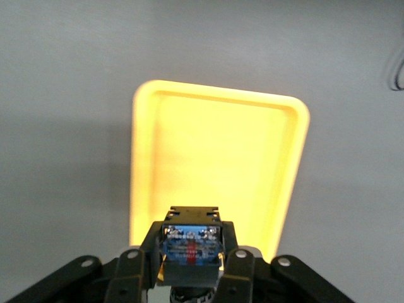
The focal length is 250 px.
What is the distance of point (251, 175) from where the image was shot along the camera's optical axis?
0.432 metres

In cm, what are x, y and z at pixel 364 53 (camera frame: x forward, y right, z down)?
(37.3, 24.8, -15.3)

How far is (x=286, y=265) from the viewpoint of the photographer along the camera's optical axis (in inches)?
4.14

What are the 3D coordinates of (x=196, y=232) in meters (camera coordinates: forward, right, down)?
(0.136, -0.004, 0.044)

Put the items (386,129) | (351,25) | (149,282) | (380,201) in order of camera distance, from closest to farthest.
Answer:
(149,282)
(351,25)
(386,129)
(380,201)

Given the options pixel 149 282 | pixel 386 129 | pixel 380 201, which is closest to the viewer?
pixel 149 282

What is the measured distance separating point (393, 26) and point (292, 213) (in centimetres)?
33.8

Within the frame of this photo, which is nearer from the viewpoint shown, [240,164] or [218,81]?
[218,81]

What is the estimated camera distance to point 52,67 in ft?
1.224

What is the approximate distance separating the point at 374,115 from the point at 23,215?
0.648 metres

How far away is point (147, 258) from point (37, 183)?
1.346 feet

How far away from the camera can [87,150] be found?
0.415m

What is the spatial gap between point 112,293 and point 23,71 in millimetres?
419

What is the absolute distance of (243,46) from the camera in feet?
1.207

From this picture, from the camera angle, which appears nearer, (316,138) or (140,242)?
(316,138)

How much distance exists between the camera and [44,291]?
92 mm

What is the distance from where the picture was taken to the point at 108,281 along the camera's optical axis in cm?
10.6

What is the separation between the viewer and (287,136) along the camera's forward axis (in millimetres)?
404

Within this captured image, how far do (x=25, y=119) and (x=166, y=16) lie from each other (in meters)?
0.282

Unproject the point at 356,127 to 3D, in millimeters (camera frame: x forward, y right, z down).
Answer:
(410, 258, -42)

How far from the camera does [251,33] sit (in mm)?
363
